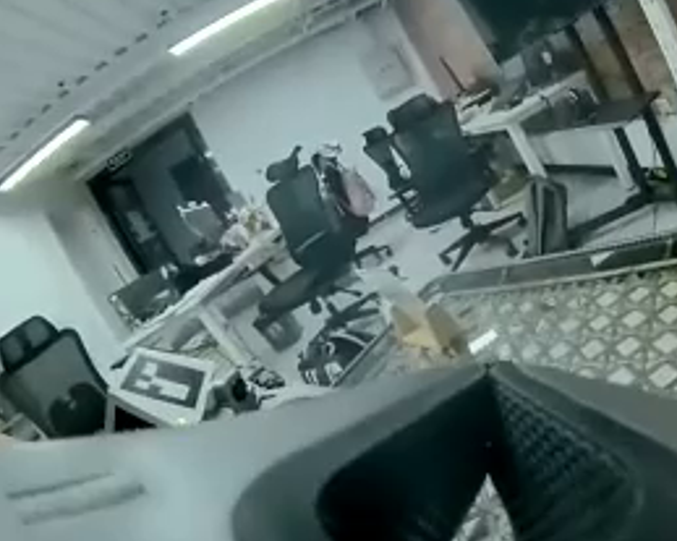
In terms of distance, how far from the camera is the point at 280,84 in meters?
4.348

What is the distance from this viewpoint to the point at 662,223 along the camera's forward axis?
1.317 meters

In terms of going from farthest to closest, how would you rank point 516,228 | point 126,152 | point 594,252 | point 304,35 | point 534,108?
point 126,152
point 304,35
point 516,228
point 534,108
point 594,252

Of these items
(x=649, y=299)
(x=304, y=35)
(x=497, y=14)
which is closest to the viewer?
(x=649, y=299)

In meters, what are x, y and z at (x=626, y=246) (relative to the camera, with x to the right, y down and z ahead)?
(0.358, -0.015, 0.412)

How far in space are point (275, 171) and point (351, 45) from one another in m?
2.500

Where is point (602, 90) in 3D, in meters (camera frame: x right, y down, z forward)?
(1.067, -0.735, 1.256)

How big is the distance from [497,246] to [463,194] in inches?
16.88

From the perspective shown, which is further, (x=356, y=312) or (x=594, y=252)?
(x=356, y=312)

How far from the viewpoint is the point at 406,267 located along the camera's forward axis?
3066mm

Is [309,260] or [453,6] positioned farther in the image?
[453,6]

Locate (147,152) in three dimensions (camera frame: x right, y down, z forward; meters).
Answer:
(-2.382, -1.301, 4.825)

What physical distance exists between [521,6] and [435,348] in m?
1.468

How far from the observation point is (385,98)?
4347 mm

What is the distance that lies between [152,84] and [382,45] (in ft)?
8.442

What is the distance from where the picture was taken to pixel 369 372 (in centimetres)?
64.8

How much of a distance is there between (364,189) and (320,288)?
60.02 inches

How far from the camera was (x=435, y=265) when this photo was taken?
2741 mm

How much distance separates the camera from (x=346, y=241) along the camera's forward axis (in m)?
2.546

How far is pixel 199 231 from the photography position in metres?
3.479

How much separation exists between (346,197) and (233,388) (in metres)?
3.286

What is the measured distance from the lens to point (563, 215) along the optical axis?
1.604m

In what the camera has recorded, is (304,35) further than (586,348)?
Yes
